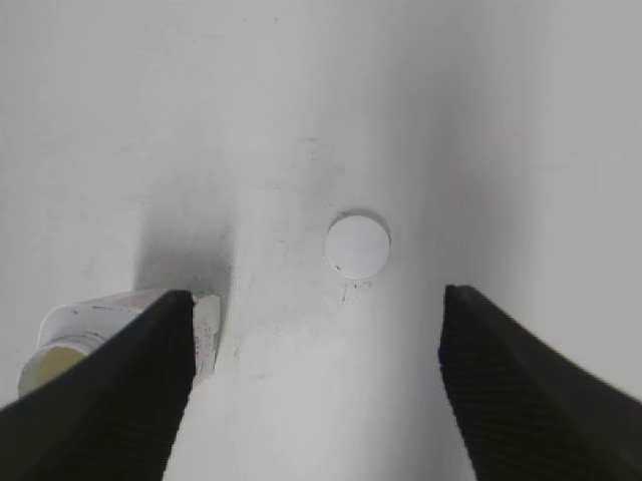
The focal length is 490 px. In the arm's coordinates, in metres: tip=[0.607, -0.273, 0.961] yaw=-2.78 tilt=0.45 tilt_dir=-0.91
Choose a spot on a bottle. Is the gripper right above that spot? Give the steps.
Bottle: pixel (75, 336)
Going straight down, the gripper lands at: (354, 263)
Offset right in the image ~ -0.109 m
Offset up in the image ~ -0.020 m
Image right, in the arm's axes = (cos(yaw), sin(yaw)) = (cos(-2.78), sin(-2.78)) = (-0.935, -0.354)
Image up, in the arm's axes = (-sin(yaw), cos(yaw)) = (0.354, -0.935)
Move = offset right * image right + offset up * image up = -0.109 * (-0.935, -0.354) + (-0.020) * (0.354, -0.935) = (0.095, 0.057) m
Goal = tip + move = (0.607, -0.273) + (0.095, 0.057) = (0.702, -0.216) m
Length of the move = sqrt(0.095**2 + 0.057**2) = 0.111 m
Lined up (within 0.02 m)? 0.111 >= 0.02, so no
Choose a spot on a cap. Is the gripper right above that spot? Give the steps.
Cap: pixel (358, 246)
Going straight down, the gripper lands at: (354, 263)
Offset right in the image ~ 0.003 m
Offset up in the image ~ 0.012 m
Image right, in the arm's axes = (cos(yaw), sin(yaw)) = (cos(-2.78), sin(-2.78)) = (-0.935, -0.354)
Image up, in the arm's axes = (-sin(yaw), cos(yaw)) = (0.354, -0.935)
Move = offset right * image right + offset up * image up = 0.003 * (-0.935, -0.354) + 0.012 * (0.354, -0.935) = (0.001, -0.012) m
Goal = tip + move = (0.607, -0.273) + (0.001, -0.012) = (0.608, -0.285) m
Length of the move = sqrt(0.001**2 + (-0.012)**2) = 0.012 m
Lined up (within 0.02 m)? 0.012 < 0.02, so yes
